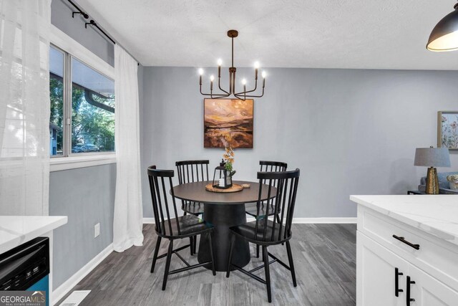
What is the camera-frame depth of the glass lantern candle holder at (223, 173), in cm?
235.4
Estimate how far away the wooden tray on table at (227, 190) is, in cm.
227.9
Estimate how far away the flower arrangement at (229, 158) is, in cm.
233.3
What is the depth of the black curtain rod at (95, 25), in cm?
221.5
